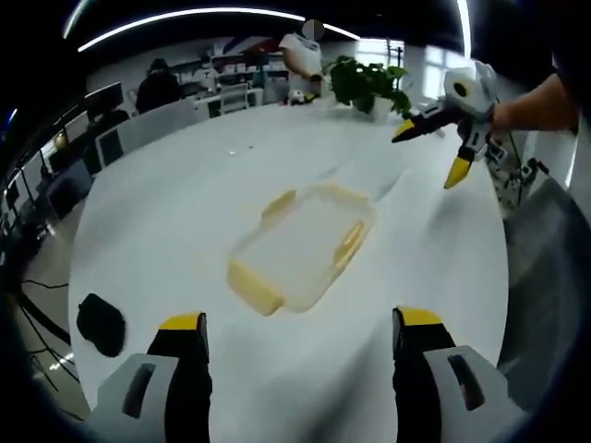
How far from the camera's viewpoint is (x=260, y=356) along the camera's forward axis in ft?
0.434

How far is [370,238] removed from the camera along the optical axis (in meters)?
0.230

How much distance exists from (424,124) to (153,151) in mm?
807

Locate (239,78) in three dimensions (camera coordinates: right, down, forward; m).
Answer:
(-1.327, -3.160, 3.296)

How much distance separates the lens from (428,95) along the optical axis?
10.519 feet

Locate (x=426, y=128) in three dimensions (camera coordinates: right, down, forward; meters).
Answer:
(0.197, -0.147, 0.234)

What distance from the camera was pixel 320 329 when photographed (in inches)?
5.97

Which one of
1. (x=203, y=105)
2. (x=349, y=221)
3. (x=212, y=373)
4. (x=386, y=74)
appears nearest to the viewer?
(x=212, y=373)

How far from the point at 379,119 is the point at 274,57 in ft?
14.981

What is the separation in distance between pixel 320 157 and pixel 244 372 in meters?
0.392

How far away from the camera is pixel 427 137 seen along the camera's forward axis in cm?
61.0

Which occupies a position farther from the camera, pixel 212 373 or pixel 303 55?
pixel 303 55

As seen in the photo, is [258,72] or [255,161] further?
[258,72]

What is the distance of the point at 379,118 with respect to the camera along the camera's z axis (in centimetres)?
66.1

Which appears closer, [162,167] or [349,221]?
[349,221]

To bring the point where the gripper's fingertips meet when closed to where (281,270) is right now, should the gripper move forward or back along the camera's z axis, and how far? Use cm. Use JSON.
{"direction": "forward", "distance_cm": 7.3}

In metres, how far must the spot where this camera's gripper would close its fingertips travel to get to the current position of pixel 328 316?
0.056

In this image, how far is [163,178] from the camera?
361mm

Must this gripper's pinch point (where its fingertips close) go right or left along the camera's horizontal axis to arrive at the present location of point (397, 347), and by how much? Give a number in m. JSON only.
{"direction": "right", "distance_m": 0.052}

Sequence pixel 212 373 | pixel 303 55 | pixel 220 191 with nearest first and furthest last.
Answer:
pixel 212 373 < pixel 220 191 < pixel 303 55

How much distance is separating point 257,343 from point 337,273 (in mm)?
103

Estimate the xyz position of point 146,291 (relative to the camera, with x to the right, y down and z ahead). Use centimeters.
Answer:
(-18.0, 8.0, 16.6)

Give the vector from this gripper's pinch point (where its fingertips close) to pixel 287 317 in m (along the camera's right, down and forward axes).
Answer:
(-0.009, 0.033, 0.036)

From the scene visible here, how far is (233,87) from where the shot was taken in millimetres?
2229

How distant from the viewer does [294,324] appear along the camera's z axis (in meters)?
0.155

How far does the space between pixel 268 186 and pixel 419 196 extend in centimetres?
26.5

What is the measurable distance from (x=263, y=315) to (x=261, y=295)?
0.018 m
